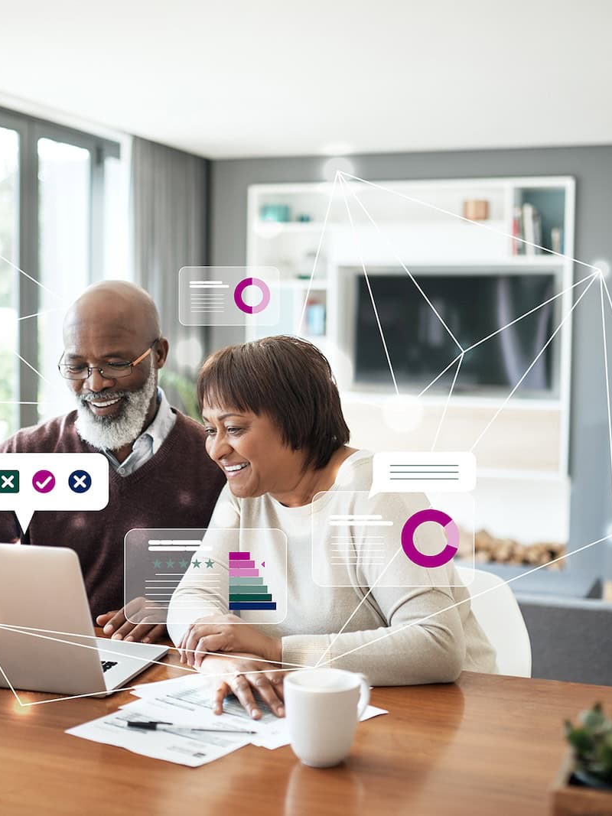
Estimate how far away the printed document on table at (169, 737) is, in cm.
124.0
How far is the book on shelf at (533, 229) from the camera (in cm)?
546.5
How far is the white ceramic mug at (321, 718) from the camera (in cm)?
114.8
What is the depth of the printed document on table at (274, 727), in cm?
134.2
